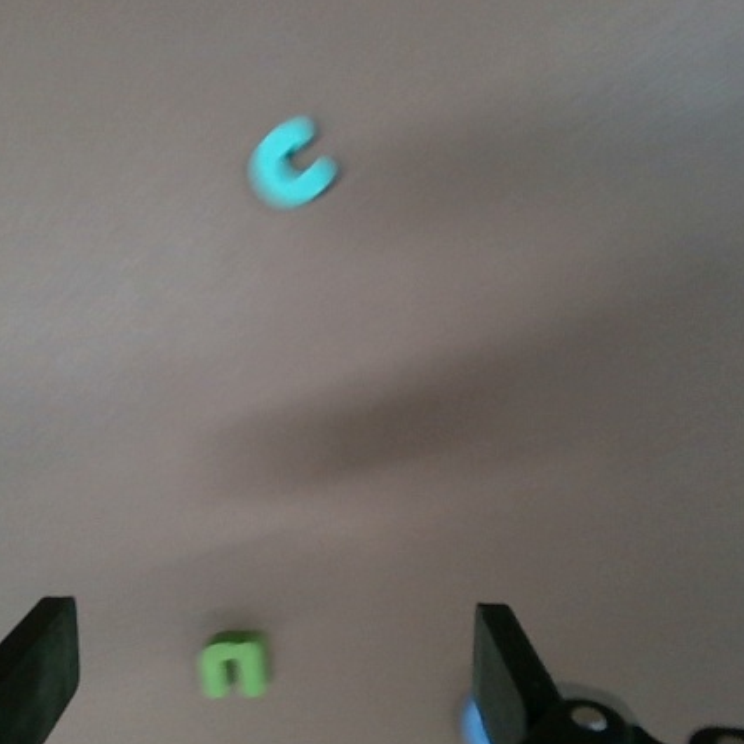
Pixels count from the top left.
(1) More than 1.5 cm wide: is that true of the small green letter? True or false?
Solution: true
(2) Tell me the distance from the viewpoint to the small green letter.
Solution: approx. 27.1 cm
